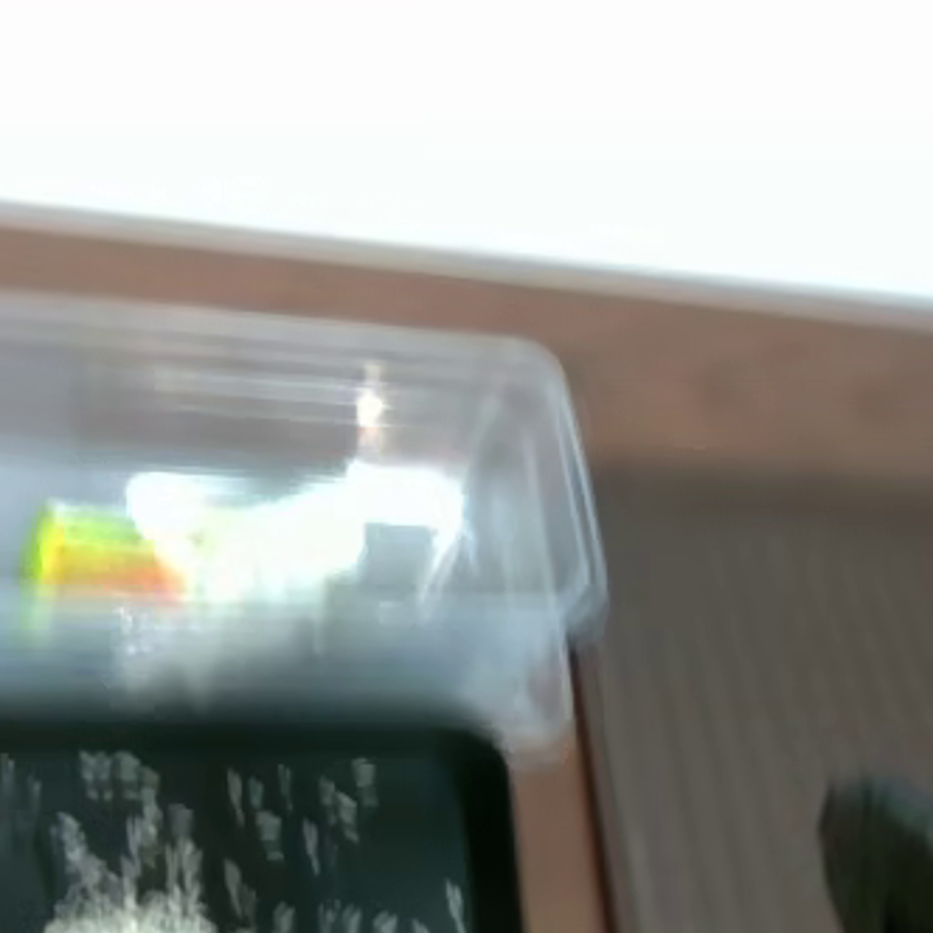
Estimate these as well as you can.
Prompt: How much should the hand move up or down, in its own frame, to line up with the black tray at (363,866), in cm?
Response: Move the gripper 20.2 cm down.

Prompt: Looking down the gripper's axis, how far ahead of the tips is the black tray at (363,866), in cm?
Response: That'd be 18.0 cm.

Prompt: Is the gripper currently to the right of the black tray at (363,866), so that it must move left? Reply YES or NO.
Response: YES

